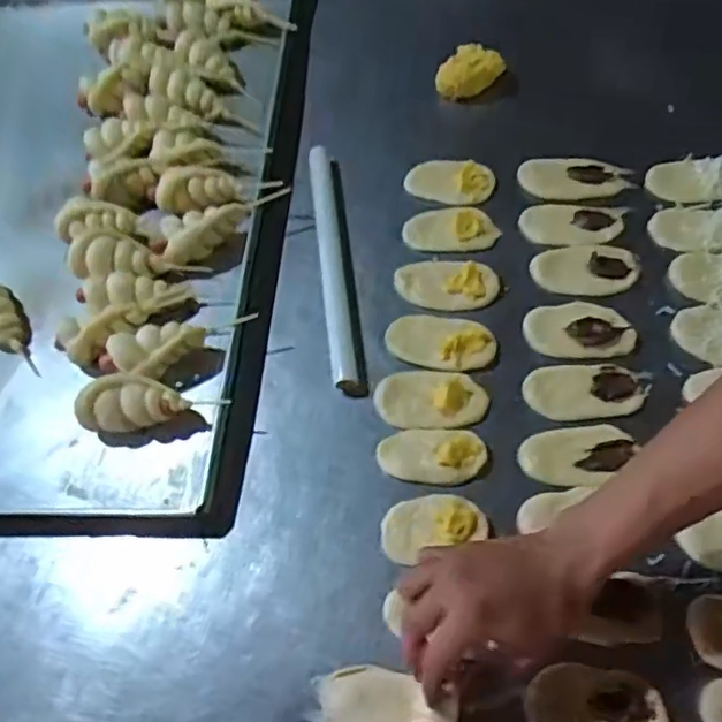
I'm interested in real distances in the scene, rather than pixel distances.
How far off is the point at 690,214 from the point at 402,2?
49.4cm

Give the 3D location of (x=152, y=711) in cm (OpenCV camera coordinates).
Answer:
(-15.2, 25.9, 50.1)

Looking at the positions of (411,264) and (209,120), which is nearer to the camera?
(411,264)

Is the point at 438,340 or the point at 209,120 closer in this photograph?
the point at 438,340

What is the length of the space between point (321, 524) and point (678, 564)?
0.931ft

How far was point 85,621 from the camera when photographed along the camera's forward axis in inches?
21.58

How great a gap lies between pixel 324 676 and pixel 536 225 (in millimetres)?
453

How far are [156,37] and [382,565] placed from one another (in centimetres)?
69.8

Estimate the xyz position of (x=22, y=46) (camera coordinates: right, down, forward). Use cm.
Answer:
(-41.0, -38.3, 90.3)

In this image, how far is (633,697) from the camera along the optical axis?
1.457 feet

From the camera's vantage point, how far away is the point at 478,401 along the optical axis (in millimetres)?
585

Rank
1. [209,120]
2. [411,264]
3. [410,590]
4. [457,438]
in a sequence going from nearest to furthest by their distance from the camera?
1. [410,590]
2. [457,438]
3. [411,264]
4. [209,120]

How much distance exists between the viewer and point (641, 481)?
1.345 ft

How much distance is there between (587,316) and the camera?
0.604m

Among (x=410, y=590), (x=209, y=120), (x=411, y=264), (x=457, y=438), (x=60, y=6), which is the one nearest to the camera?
(x=410, y=590)

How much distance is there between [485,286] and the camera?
63.2 cm

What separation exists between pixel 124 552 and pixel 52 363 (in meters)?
0.208

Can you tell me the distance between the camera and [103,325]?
0.643m

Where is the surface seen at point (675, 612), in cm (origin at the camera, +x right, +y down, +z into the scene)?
(23.3, 18.6, 46.9)

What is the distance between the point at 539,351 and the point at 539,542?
218 millimetres

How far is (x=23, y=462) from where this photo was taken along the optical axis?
0.631 m

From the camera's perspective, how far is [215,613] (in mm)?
530
